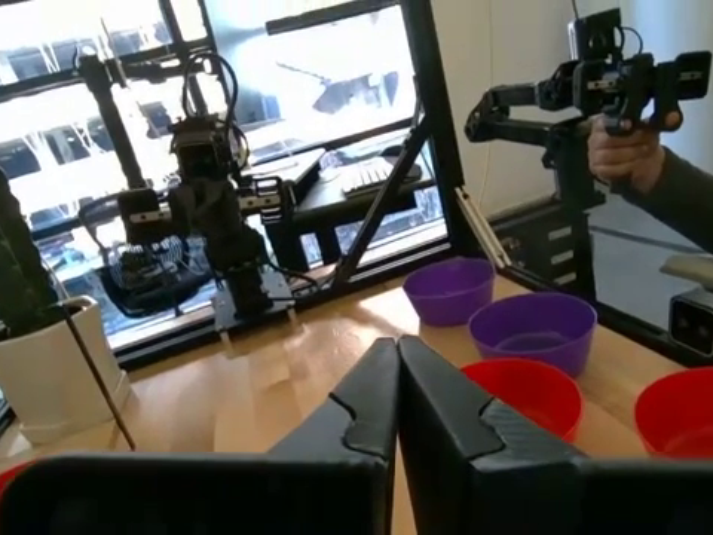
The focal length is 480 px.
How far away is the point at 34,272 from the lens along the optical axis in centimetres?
56.3

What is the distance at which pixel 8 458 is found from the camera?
1.858 feet

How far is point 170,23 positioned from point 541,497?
357.0 centimetres

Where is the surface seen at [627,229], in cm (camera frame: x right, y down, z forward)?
(172.3, -24.1, 306.0)

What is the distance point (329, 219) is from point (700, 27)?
2720mm

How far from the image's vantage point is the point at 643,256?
263.8 centimetres

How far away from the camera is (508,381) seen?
0.416m

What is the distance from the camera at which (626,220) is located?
10.521ft

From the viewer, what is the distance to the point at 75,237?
3.228 meters

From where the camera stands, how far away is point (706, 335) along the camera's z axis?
40.8 centimetres

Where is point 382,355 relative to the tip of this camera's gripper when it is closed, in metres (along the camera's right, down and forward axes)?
(-0.004, -0.004, -0.019)

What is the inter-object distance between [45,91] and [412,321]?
331.7cm

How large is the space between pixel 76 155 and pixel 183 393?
10.209 feet

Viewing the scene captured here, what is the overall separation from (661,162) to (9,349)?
79.7cm

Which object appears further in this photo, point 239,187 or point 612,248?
point 612,248

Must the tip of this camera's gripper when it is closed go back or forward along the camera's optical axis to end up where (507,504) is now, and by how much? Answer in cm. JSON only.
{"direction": "back", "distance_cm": 6.3}

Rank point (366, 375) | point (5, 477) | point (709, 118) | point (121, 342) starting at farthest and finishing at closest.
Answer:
point (709, 118), point (121, 342), point (5, 477), point (366, 375)

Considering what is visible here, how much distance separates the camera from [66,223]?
319.5 centimetres

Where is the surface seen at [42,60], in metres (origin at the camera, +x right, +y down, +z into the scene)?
(-1.930, -1.272, 2.914)

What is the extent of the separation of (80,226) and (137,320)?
3.336ft

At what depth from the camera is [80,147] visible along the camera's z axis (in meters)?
3.118

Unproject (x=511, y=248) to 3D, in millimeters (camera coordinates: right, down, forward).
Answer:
(274, -33, 855)

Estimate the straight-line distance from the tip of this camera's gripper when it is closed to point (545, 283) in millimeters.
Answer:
600

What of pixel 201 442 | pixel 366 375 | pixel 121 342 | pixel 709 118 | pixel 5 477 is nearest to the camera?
pixel 366 375

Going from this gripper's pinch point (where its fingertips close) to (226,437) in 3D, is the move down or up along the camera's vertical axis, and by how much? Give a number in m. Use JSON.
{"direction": "down", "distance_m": 0.161}

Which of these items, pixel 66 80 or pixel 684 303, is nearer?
pixel 684 303
